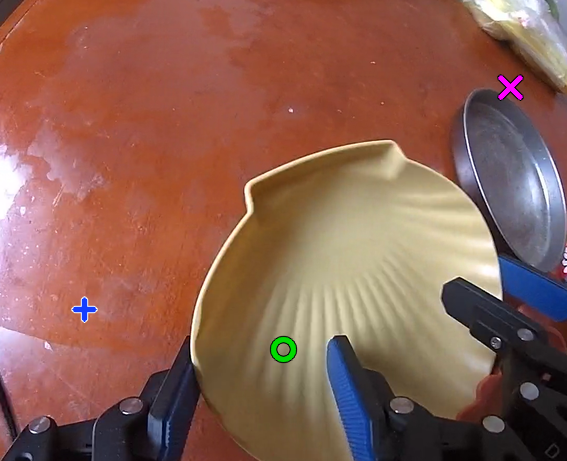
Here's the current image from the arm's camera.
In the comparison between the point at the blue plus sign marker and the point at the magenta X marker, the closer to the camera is the point at the blue plus sign marker.
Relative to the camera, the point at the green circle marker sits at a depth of 5.0 inches.
